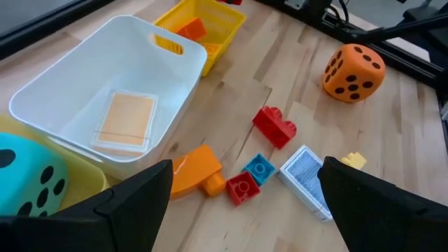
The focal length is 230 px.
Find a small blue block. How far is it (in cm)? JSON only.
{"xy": [260, 169], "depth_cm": 30.4}
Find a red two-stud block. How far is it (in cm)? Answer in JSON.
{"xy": [275, 126], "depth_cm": 33.5}
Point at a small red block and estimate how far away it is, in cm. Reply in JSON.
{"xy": [242, 188], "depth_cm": 29.0}
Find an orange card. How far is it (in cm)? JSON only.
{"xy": [127, 120], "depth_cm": 29.1}
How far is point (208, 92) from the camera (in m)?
0.379
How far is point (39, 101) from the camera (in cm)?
24.2
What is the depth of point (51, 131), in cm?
27.0
